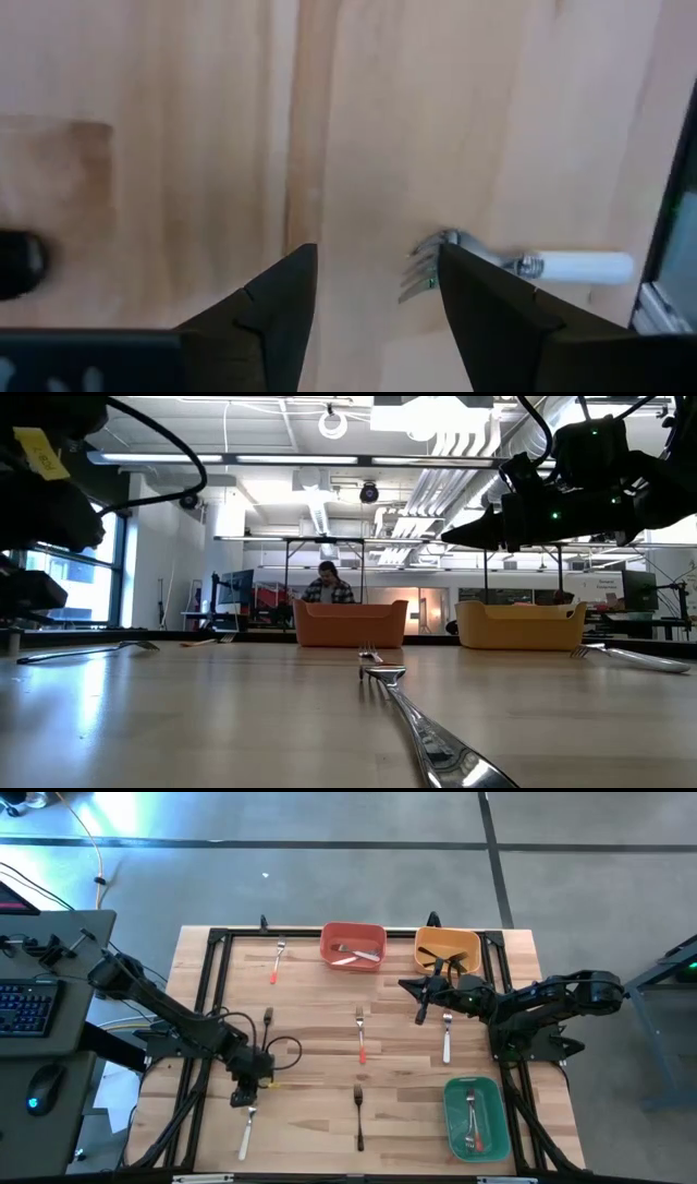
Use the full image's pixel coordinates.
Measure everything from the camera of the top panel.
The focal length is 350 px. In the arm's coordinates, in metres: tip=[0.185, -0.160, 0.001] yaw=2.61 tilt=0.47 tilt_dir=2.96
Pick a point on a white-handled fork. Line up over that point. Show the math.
White-handled fork: pixel (523, 264)
Going straight down, the gripper lands at: (366, 249)
Error right in the picture ≈ 0.077 m
Error up in the picture ≈ -0.018 m
Picture right, in the arm's axes = (cos(yaw), sin(yaw)) = (cos(2.61), sin(2.61)) = (-0.862, 0.507)
Picture up, in the arm's axes = (-sin(yaw), cos(yaw)) = (-0.507, -0.862)
Move = error right · picture right + error up · picture up = 0.077 · (-0.862, 0.507) + (-0.018) · (-0.507, -0.862) = (-0.057, 0.055) m
Goal = tip + move = (0.185, -0.160) + (-0.057, 0.055) = (0.128, -0.105) m
Length of the move = √((-0.057)² + 0.055²) = 0.079 m
Already lined up (within 0.02 m)? 0.079 ≥ 0.02, so no
